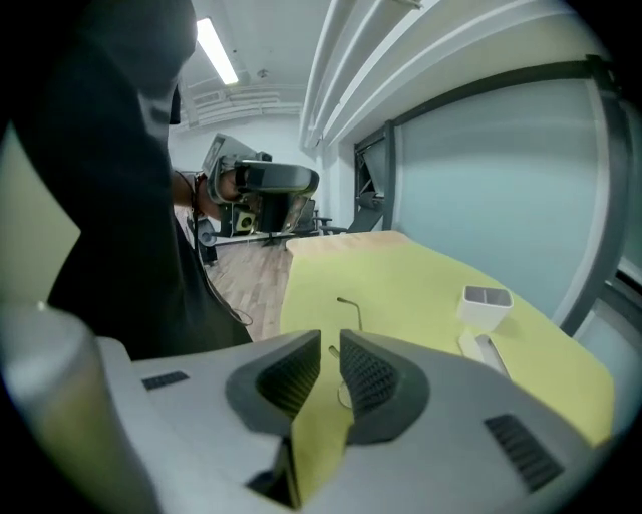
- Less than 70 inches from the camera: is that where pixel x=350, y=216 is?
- no
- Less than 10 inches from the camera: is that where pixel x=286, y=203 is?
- yes
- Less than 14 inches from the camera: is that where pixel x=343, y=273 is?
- no
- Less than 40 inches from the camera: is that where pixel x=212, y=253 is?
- no
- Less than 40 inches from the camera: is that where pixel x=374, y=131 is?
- no
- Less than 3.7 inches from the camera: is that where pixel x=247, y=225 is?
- no
